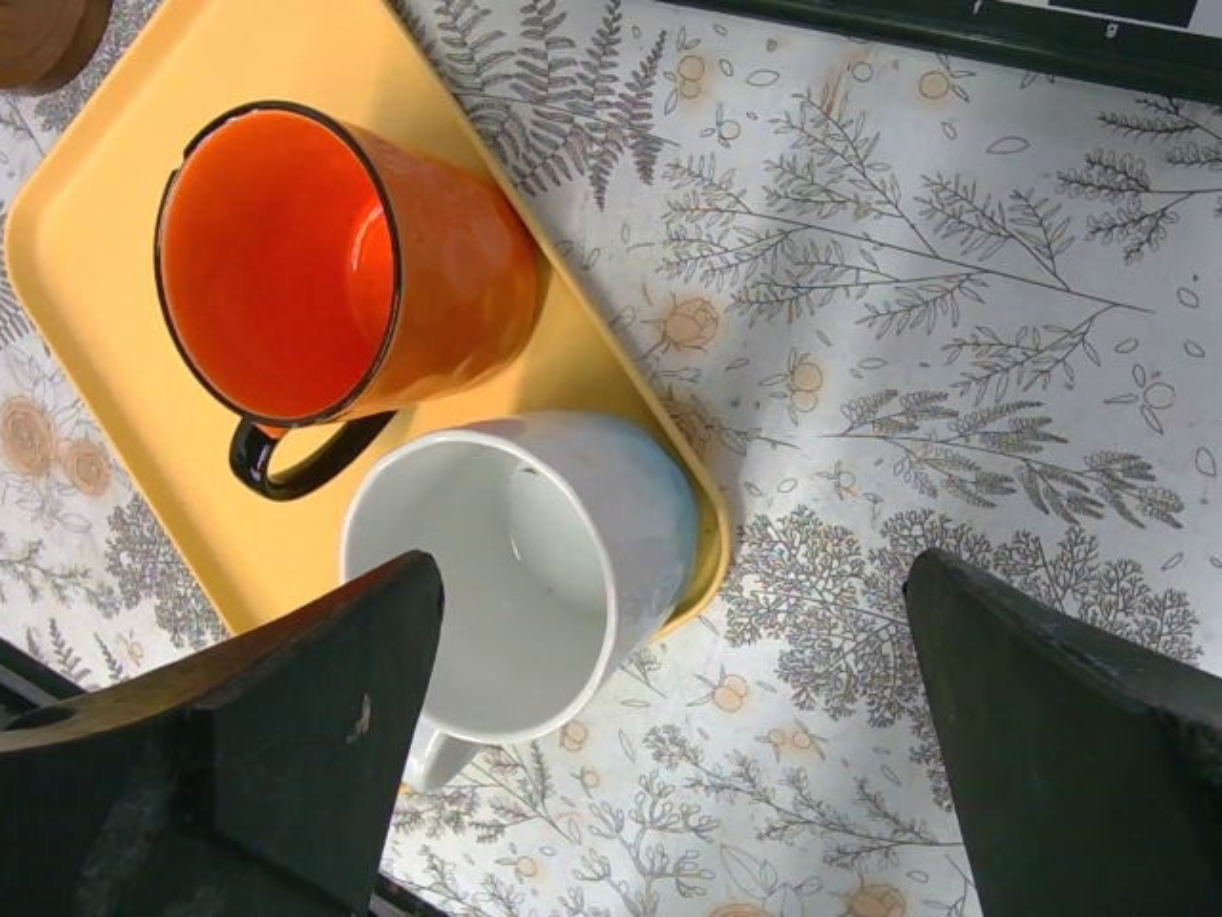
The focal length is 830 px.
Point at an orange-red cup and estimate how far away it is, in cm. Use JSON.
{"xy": [340, 253], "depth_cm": 28.5}
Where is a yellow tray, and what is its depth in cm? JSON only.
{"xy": [222, 52], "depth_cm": 32.3}
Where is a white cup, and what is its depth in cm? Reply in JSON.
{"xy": [537, 644], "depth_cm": 27.5}
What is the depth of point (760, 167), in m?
0.270
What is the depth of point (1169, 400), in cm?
24.5
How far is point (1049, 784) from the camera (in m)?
0.095
